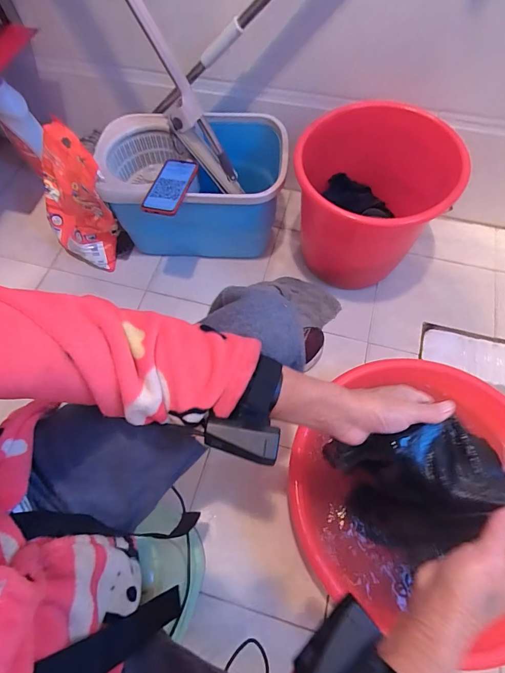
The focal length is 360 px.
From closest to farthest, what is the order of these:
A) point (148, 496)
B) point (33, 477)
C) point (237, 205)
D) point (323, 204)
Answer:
point (33, 477), point (148, 496), point (323, 204), point (237, 205)

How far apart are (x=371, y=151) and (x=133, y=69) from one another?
2.199 feet

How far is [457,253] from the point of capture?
104.8 cm

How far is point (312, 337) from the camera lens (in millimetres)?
873

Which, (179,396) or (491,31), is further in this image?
(491,31)

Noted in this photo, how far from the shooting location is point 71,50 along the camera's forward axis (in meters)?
0.984

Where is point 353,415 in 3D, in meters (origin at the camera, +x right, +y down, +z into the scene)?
(0.097, 0.076, 0.345)

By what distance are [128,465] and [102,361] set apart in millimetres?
184

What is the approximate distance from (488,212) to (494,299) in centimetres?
28.1

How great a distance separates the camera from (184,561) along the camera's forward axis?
0.653 metres

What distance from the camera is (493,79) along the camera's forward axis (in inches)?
31.51

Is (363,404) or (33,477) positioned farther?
(33,477)

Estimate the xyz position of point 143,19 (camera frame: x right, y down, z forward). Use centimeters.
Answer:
(-22.2, -64.7, 72.9)

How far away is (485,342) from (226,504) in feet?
2.534

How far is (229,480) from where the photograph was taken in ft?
2.561

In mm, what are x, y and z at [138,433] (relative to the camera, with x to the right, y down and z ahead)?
(-123, 105, 387)

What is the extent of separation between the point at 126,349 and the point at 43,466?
207 mm

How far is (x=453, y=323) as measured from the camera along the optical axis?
954 mm

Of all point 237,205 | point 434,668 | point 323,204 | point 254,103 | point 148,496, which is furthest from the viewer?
point 254,103

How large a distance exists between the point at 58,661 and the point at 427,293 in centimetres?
103.4

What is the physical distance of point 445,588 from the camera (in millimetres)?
280

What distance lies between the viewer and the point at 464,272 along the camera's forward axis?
3.354ft

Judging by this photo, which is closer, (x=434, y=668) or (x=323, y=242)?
(x=434, y=668)
